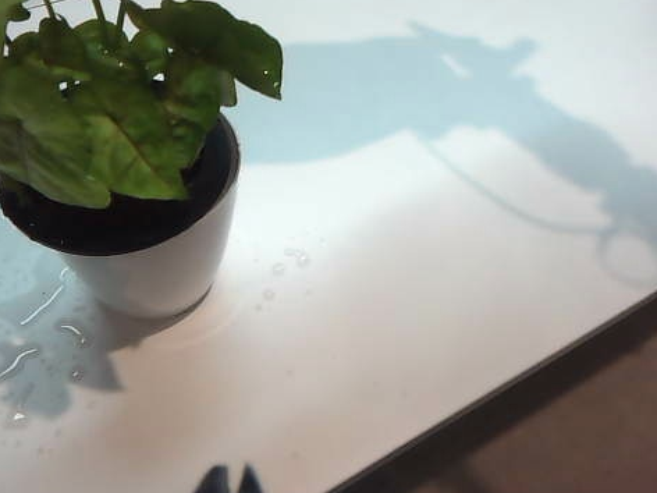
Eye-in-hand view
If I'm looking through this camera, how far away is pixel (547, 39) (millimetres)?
692 millimetres

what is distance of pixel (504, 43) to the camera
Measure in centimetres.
68.1 centimetres

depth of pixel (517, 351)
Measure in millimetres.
472 millimetres

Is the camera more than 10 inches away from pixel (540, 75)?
yes

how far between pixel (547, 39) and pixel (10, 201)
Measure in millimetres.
575 millimetres

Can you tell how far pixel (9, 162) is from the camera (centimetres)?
24.4 centimetres

